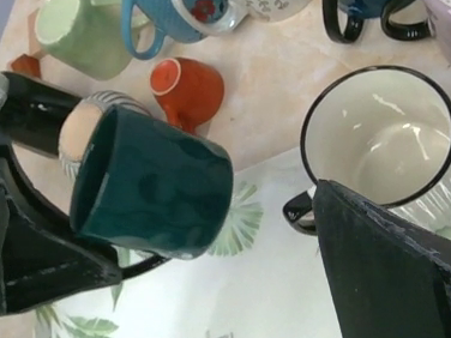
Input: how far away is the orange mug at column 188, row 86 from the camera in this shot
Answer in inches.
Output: 18.9 in
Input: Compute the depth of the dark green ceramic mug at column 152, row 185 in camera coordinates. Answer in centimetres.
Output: 30.7 cm
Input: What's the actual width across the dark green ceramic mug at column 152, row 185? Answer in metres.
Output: 0.100 m
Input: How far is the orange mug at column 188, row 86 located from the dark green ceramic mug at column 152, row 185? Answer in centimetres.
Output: 18.8 cm
